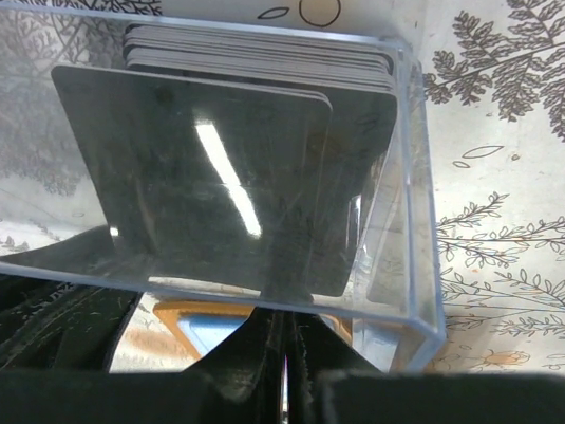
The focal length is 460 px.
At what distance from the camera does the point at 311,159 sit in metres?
0.105

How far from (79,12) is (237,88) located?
0.039m

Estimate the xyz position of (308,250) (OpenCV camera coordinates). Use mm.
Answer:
(7, 11, 127)

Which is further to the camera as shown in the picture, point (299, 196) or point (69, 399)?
point (299, 196)

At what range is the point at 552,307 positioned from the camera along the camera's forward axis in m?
0.167

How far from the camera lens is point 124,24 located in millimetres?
99

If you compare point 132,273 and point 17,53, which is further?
point 132,273

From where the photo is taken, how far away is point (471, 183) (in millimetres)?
123

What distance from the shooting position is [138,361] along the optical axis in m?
0.296

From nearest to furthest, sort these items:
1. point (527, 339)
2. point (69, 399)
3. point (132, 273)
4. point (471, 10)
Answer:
point (69, 399), point (471, 10), point (132, 273), point (527, 339)

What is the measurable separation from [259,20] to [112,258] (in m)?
0.077

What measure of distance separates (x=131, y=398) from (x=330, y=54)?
0.255 ft

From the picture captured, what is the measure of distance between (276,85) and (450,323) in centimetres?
13.9

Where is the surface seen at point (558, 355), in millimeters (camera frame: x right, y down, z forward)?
(123, 64, 199)

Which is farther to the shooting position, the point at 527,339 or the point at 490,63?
the point at 527,339

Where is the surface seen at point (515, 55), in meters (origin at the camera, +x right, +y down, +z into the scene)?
(0.047, -0.031, 0.092)

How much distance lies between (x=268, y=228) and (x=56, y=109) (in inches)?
2.52

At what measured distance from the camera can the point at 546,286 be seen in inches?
6.17

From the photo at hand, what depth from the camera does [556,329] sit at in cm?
17.9

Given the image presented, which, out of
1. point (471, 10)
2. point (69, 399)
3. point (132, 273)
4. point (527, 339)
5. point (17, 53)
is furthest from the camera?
point (527, 339)

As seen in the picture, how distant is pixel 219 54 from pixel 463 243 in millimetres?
96

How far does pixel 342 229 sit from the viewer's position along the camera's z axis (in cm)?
12.0

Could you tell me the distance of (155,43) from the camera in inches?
3.78
